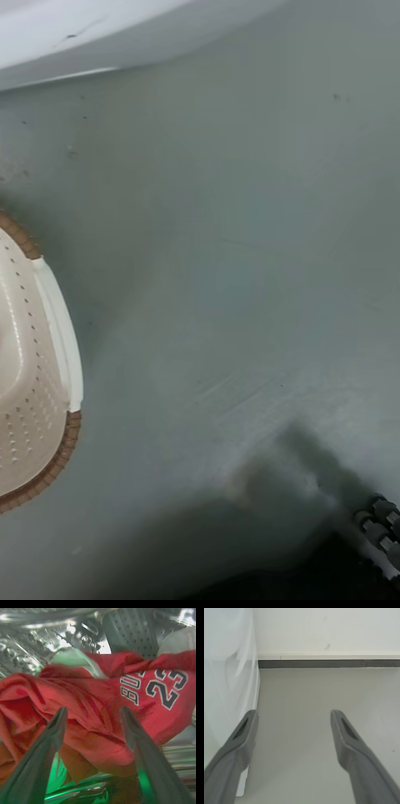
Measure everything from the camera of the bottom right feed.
dist the wall @ 329,610 to point 380,701? Reply in plain English.
Answer:
About 40.5 centimeters.
Need depth of the wall @ 329,610 from the camera. Reply in plain English.
Answer:
Maybe 71.2 centimeters.
What's the z-distance of point 327,800 from the camera? Reply in plain English.
Answer:
It's about 46.1 centimeters away.
Tell me the distance from the camera to point 282,634. Reply in plain English.
Answer:
It's roughly 76.4 centimeters from the lens.
From this vantage point, how far off is point 345,639? Reply in plain English.
Answer:
Estimated at 79.6 centimeters.
How much distance separates the camera from point 321,639? Reply in plain English.
Answer:
Its depth is about 78.9 centimeters.
Checking: how far is point 380,701 from my camera right now? Reply in plain English.
Answer:
Depth: 74.1 centimeters.
